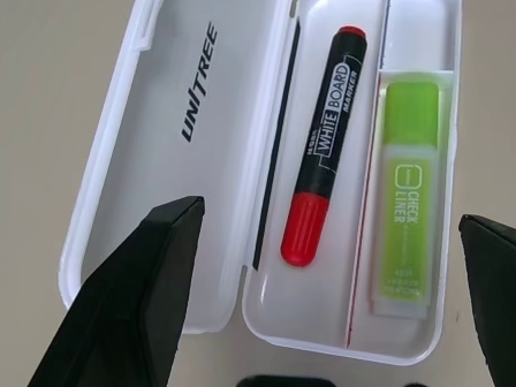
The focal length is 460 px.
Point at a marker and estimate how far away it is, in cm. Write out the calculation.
Location: (324, 158)
Edges: (294, 266), (355, 27)
Apparent span = √((355 - 294)² + (266 - 27)²) = 247 px
Actual span ≈ 12.6 cm
Distance from the camera = focal length · actual span / apparent span = 460 · 12.6 / 247 = 23.5 cm
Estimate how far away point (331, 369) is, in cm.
19.8
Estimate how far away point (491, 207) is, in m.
0.206
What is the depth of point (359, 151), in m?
0.226
